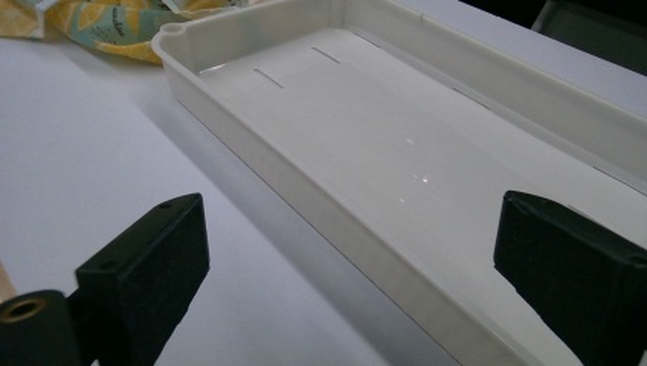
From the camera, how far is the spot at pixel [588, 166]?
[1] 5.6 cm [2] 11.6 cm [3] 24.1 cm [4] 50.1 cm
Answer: [3] 24.1 cm
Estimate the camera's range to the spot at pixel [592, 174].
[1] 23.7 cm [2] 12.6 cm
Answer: [1] 23.7 cm
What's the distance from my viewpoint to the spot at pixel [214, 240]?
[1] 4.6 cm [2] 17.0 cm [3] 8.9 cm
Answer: [2] 17.0 cm
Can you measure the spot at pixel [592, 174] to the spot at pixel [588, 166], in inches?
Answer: 0.3 in.
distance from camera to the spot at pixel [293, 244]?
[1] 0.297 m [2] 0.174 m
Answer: [2] 0.174 m
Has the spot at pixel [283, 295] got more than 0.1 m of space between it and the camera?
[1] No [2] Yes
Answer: [2] Yes
